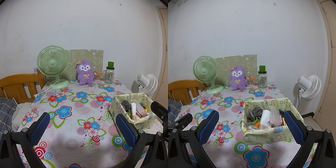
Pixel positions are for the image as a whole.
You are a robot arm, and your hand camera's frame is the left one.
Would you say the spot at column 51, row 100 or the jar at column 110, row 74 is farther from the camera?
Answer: the jar at column 110, row 74
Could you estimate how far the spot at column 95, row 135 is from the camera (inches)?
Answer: 9.8 in
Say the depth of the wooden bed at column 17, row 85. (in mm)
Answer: 660 mm
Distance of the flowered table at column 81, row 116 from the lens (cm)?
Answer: 34.4 cm
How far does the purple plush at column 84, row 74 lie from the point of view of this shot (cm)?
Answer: 64.0 cm
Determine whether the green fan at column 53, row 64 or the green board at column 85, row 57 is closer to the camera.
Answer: the green fan
